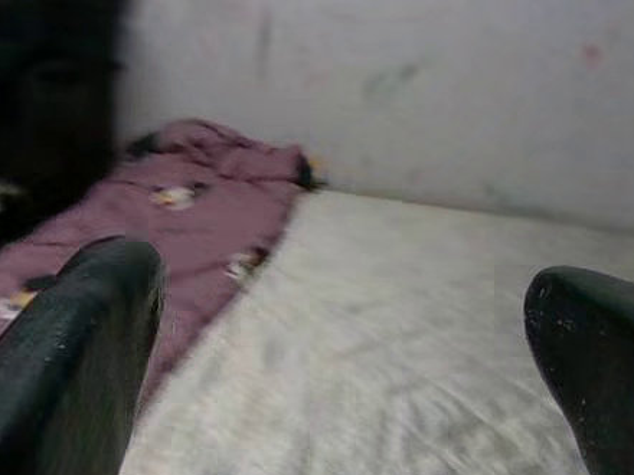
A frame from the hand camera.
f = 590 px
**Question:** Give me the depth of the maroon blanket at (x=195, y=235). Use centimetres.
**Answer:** 103.4

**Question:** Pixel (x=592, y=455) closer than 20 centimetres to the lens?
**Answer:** Yes.

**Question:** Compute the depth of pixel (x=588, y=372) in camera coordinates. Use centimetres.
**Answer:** 8.5

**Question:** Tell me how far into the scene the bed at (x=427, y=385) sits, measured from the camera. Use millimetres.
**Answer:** 748

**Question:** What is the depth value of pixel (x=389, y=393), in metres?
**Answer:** 0.725

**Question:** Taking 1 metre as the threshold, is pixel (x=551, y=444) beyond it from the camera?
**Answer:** No.

